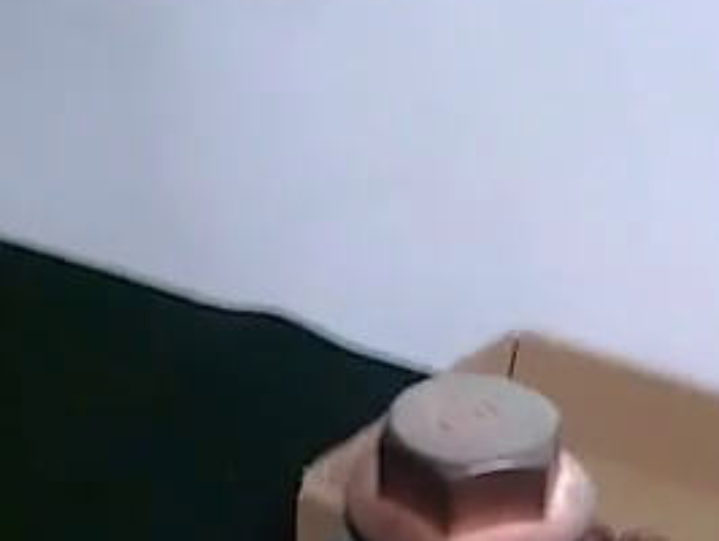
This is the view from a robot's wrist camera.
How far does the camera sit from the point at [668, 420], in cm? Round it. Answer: approximately 44 centimeters
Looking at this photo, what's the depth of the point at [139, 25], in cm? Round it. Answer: approximately 56 centimeters
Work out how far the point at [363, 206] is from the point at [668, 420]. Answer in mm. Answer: approximately 165 millimeters
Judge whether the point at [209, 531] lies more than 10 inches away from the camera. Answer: yes
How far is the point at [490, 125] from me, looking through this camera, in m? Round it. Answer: approximately 0.50 meters
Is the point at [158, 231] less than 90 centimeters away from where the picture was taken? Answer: yes
